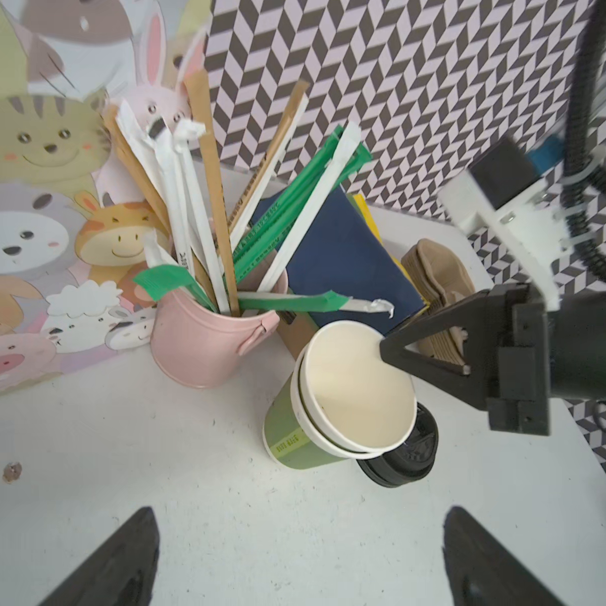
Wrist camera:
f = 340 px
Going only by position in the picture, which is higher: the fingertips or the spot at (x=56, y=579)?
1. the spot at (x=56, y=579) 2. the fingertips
2. the fingertips
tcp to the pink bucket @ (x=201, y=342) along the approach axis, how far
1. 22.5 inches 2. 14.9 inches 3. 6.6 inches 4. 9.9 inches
3. 6.6 inches
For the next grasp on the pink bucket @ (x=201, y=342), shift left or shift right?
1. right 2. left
2. left
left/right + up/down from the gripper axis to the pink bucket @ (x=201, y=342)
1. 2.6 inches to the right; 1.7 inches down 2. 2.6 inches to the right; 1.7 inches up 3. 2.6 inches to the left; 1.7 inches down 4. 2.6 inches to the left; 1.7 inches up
3. 2.6 inches to the left; 1.7 inches down
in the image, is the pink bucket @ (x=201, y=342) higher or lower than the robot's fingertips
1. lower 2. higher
2. higher
